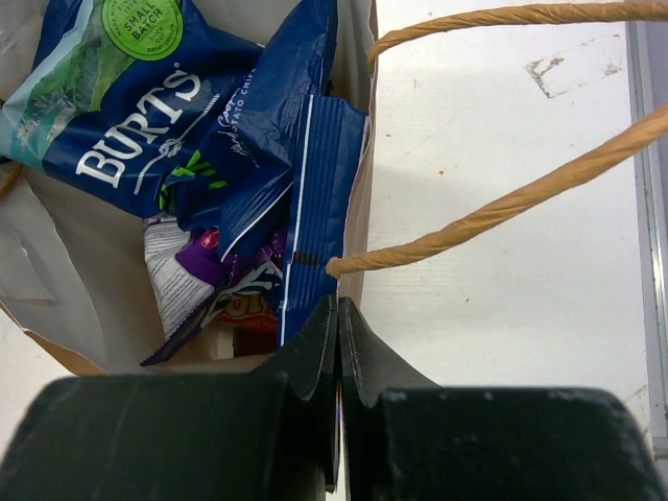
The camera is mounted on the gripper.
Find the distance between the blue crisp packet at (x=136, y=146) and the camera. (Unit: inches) around 7.1 inches
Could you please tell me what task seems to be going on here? A gripper seems to be packing snacks into a paper bag or taking them out of it.
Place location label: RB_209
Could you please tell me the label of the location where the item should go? RB_209
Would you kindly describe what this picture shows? A dark gripper is at the edge of an open paper bag with twisted brown handles, which holds blue Burts crisp packets and other colourful snack packets on a white surface.
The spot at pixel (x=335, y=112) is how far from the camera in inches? around 5.4 inches
